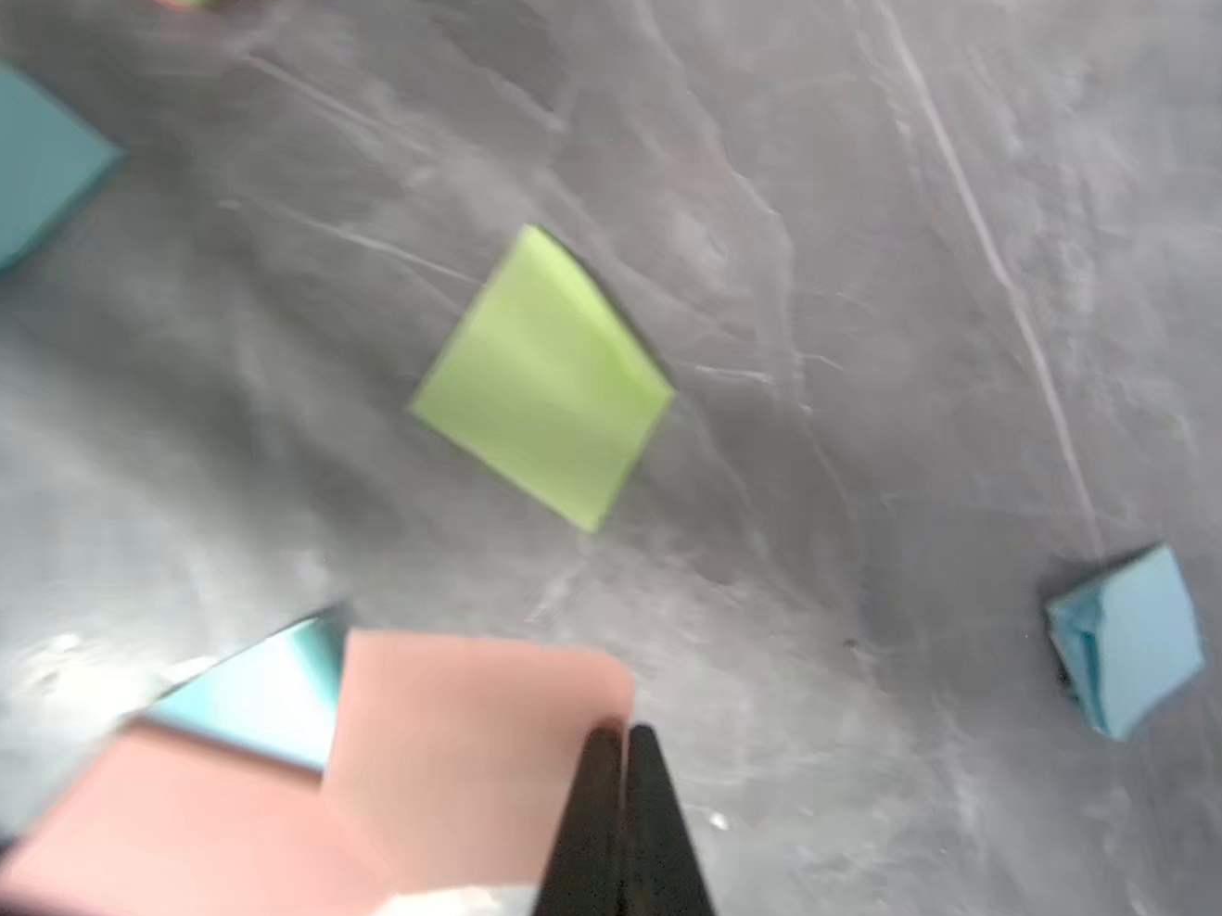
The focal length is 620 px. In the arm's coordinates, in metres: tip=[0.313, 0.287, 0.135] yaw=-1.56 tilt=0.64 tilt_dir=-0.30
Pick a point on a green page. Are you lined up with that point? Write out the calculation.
Green page: at (541, 389)
Where the gripper would land if lowered straight down: (527, 620)
Gap right in the picture ≈ 0.003 m
Gap up in the picture ≈ 0.074 m
Picture right, in the arm's axes = (cos(yaw), sin(yaw)) = (cos(-1.56), sin(-1.56)) = (0.011, -1.000)
Picture up, in the arm's axes = (-sin(yaw), cos(yaw)) = (1.000, 0.011)
Move = gap right × picture right + gap up × picture up = 0.003 × (0.011, -1.000) + 0.074 × (1.000, 0.011) = (0.074, -0.002) m
New position = tip + move = (0.313, 0.287) + (0.074, -0.002) = (0.387, 0.285) m
Length of the move = √(0.074² + (-0.002)²) = 0.074 m
Lined up (within 0.02 m)? 0.074 ≥ 0.02, so no
